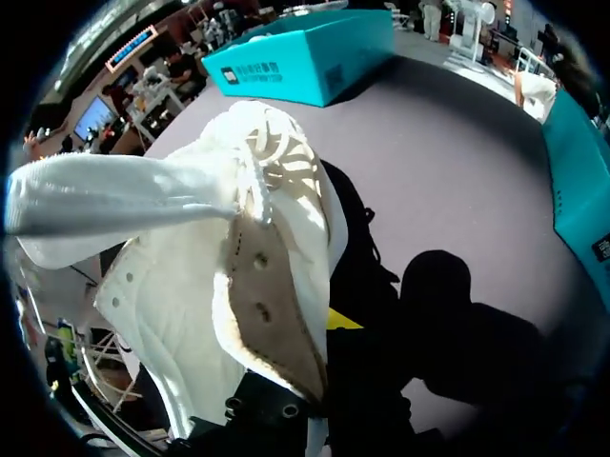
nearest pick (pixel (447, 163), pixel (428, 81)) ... Pixel (447, 163).
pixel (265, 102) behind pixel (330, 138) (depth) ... 8.4 cm.
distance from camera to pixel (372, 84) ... 29.0 cm.
